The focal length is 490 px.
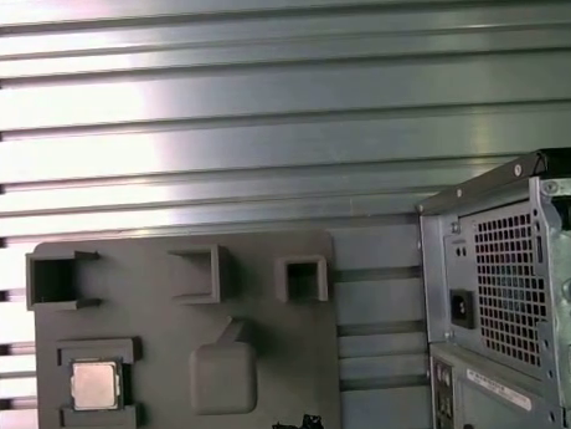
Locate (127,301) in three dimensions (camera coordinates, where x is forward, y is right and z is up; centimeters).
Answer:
(35.0, -11.5, -6.3)

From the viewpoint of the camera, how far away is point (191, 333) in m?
0.35

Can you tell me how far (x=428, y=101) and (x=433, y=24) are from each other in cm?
6.0

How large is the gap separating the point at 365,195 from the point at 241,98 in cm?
11.8

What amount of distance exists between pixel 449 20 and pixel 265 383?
30.5 cm

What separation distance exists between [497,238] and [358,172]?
0.13 metres

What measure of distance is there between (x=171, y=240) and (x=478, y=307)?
212mm

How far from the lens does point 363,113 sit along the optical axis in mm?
376

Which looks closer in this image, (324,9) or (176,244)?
(176,244)

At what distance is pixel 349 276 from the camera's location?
1.193 ft

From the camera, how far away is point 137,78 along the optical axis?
37.5cm

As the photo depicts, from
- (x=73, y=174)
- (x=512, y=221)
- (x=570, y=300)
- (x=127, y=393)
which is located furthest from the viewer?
(x=73, y=174)

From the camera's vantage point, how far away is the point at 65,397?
1.106 ft

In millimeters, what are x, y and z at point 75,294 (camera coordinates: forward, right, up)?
(350, -154, -58)

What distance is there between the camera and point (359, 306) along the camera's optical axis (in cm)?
36.0

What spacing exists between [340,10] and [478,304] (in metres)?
0.24

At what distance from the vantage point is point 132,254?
35.4cm

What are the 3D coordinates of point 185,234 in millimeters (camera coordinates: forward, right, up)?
(363, -74, -15)

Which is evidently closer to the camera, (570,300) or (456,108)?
(570,300)

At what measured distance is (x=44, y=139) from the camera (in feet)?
1.21

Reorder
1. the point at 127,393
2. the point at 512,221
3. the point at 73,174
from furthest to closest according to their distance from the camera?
1. the point at 73,174
2. the point at 127,393
3. the point at 512,221

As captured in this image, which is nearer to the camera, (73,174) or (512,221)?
(512,221)

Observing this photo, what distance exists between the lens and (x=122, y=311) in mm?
349
